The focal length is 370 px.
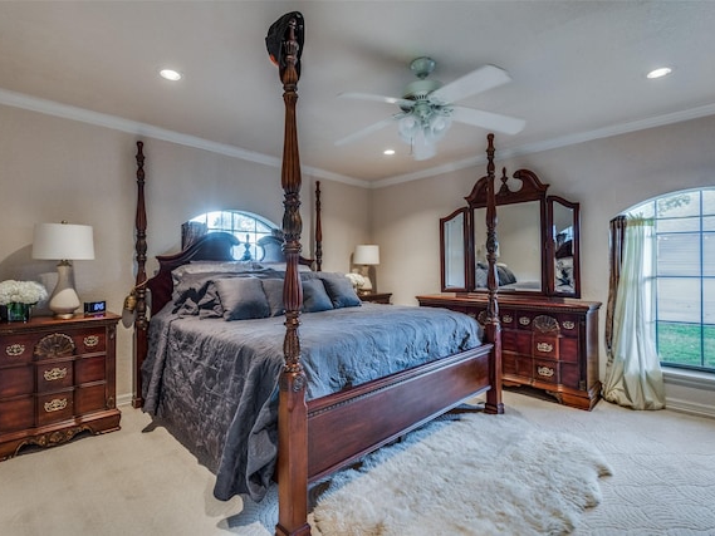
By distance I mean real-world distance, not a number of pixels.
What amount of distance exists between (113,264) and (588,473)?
12.6 ft

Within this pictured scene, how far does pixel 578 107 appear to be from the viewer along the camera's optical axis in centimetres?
315

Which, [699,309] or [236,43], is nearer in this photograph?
[236,43]

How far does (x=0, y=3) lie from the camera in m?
1.78

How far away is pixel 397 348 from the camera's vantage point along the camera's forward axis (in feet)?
7.95

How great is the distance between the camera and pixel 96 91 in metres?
2.68

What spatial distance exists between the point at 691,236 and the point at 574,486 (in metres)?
2.71

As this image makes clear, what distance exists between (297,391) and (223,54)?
79.6 inches

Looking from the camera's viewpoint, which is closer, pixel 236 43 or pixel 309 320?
pixel 236 43

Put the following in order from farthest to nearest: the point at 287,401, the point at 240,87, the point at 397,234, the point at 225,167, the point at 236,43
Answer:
the point at 397,234, the point at 225,167, the point at 240,87, the point at 236,43, the point at 287,401

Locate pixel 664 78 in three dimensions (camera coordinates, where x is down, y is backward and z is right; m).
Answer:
(-1.32, -2.69, 2.13)

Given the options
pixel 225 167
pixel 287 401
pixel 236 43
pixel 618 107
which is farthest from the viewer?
pixel 225 167

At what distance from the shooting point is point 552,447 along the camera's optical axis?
257 centimetres

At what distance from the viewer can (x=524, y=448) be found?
2560mm

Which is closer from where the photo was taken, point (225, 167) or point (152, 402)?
point (152, 402)

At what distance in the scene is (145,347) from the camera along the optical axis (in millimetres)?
3277

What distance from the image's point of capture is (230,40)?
213 cm

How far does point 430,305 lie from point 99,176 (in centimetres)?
353

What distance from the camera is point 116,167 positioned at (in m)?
3.24

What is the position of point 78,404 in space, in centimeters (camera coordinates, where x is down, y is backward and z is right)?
(99, -263, -201)

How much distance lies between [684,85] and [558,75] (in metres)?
1.00

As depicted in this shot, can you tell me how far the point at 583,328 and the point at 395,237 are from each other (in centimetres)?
275

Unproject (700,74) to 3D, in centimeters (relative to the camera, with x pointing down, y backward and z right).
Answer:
(-132, -264, 233)
